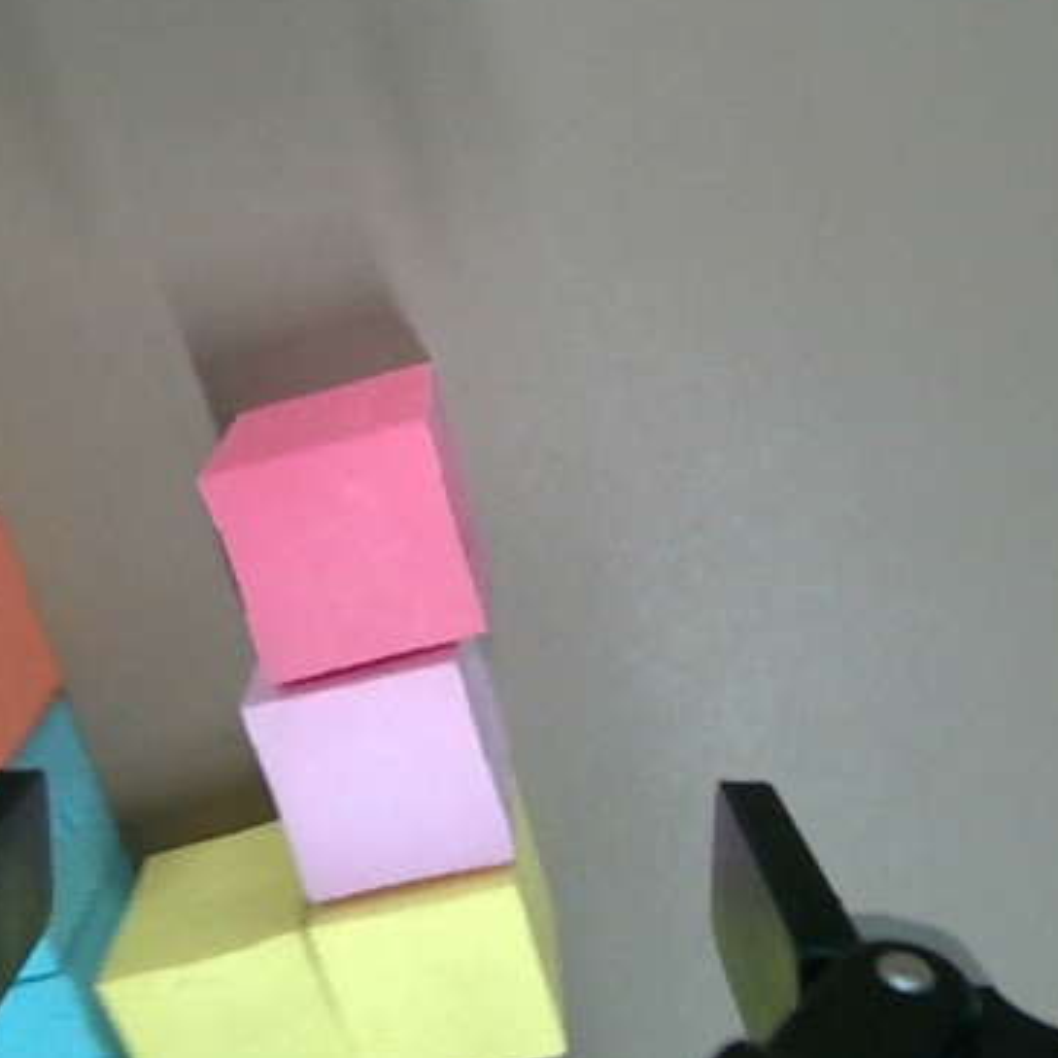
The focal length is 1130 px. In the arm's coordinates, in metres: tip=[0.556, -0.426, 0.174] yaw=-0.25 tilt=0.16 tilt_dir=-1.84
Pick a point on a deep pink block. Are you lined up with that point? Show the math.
Deep pink block: pixel (339, 502)
Spot straight below the gripper: (414, 542)
Error right in the image ≈ -0.017 m
Error up in the image ≈ 0.011 m
Image right, in the arm's axes = (cos(yaw), sin(yaw)) = (cos(-0.25), sin(-0.25)) = (0.969, -0.247)
Image up, in the arm's axes = (-sin(yaw), cos(yaw)) = (0.247, 0.969)
Move = error right × image right + error up × image up = -0.017 × (0.969, -0.247) + 0.011 × (0.247, 0.969) = (-0.014, 0.015) m
Goal = tip + move = (0.556, -0.426) + (-0.014, 0.015) = (0.542, -0.411) m
Distance to move = √((-0.014)² + 0.015²) = 0.021 m
Lined up (within 0.02 m)? 0.021 ≥ 0.02, so no
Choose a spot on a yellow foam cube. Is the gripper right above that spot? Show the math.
Yellow foam cube: pixel (208, 983)
Spot straight below the gripper: (414, 542)
Error right in the image ≈ -0.062 m
Error up in the image ≈ -0.132 m
Image right, in the arm's axes = (cos(yaw), sin(yaw)) = (cos(-0.25), sin(-0.25)) = (0.969, -0.247)
Image up, in the arm's axes = (-sin(yaw), cos(yaw)) = (0.247, 0.969)
Move = error right × image right + error up × image up = -0.062 × (0.969, -0.247) + (-0.132) × (0.247, 0.969) = (-0.093, -0.113) m
Goal = tip + move = (0.556, -0.426) + (-0.093, -0.113) = (0.463, -0.539) m
Distance to move = √((-0.093)² + (-0.113)²) = 0.146 m
Lined up (within 0.02 m)? 0.146 ≥ 0.02, so no
